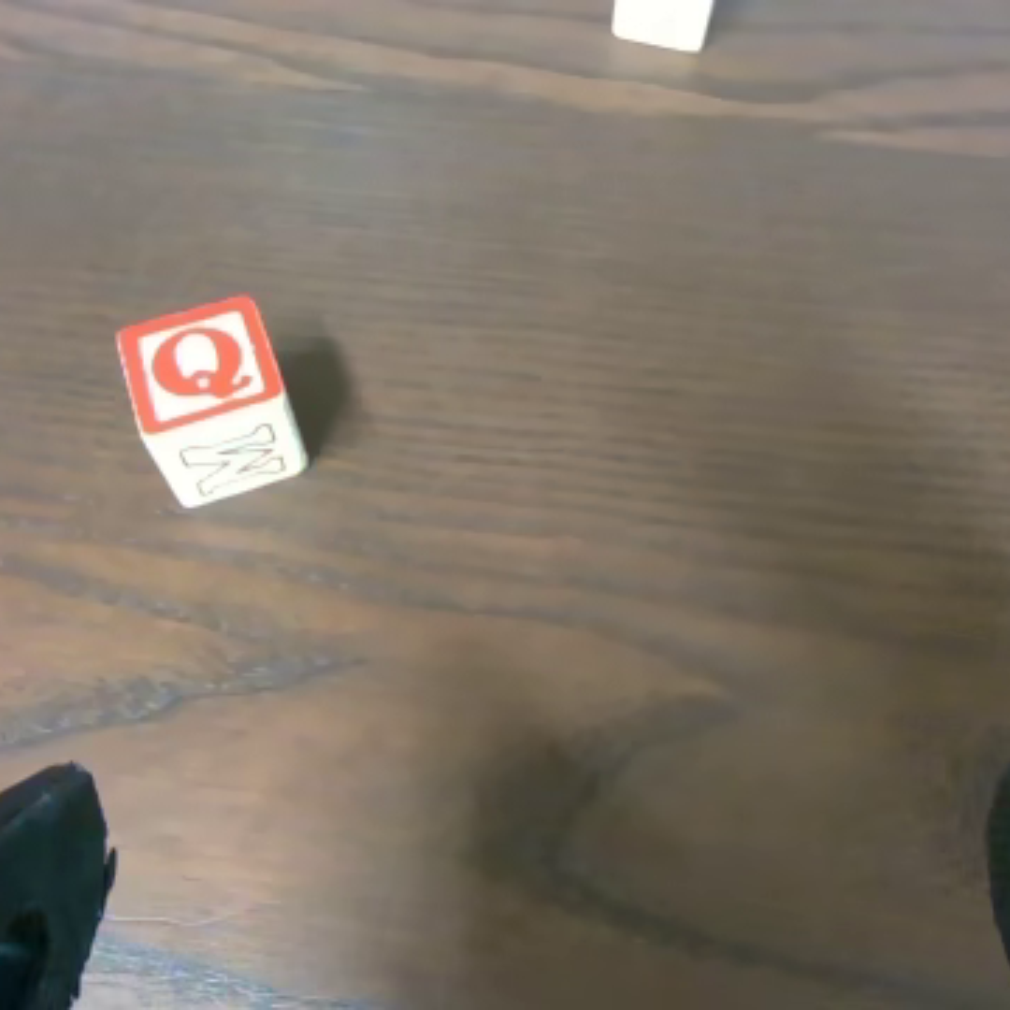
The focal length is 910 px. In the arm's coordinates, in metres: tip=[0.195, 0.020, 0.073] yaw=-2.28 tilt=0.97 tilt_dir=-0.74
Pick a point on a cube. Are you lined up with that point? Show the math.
Cube: pixel (200, 368)
Spot straight below the gripper: (515, 926)
Gap right in the image ≈ -0.067 m
Gap up in the image ≈ 0.102 m
Image right, in the arm's axes = (cos(yaw), sin(yaw)) = (cos(-2.28), sin(-2.28)) = (-0.651, -0.759)
Image up, in the arm's axes = (-sin(yaw), cos(yaw)) = (0.759, -0.651)
Move = gap right · image right + gap up · image up = -0.067 · (-0.651, -0.759) + 0.102 · (0.759, -0.651) = (0.121, -0.016) m
Target = tip + move = (0.195, 0.020) + (0.121, -0.016) = (0.316, 0.004) m
Distance to move = √(0.121² + (-0.016)²) = 0.122 m
Lined up (within 0.02 m)? 0.122 ≥ 0.02, so no
